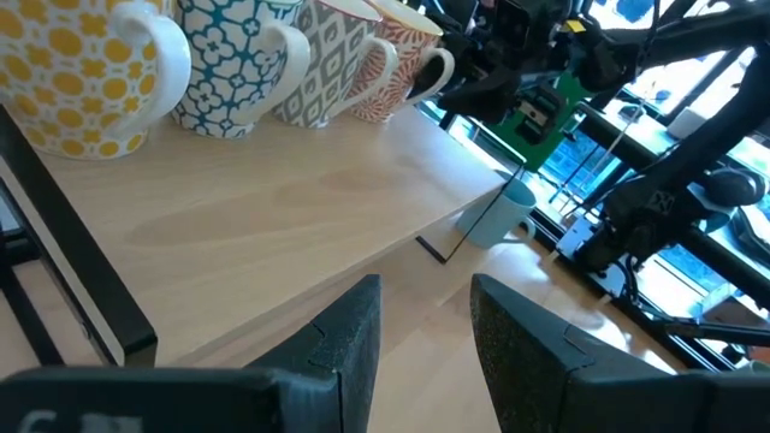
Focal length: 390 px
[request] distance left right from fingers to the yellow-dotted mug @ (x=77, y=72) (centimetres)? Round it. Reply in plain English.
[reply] It comes to 15 cm to the left.
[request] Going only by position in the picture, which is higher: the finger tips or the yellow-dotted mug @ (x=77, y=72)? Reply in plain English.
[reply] In the picture, the yellow-dotted mug @ (x=77, y=72) appears higher than the finger tips.
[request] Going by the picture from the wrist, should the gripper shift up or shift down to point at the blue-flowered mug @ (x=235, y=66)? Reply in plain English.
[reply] Up, in the image.
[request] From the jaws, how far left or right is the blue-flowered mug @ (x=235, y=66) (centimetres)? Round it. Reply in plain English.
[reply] Around 11 cm to the left.
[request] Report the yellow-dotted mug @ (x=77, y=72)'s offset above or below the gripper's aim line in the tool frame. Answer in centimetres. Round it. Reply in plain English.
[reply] The gripper's vertical error to the yellow-dotted mug @ (x=77, y=72), expressed in its own frame, is 6 cm up.
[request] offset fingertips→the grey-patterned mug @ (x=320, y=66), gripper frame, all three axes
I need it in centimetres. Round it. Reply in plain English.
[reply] Should be 6 cm to the left, 7 cm up and 23 cm forward.
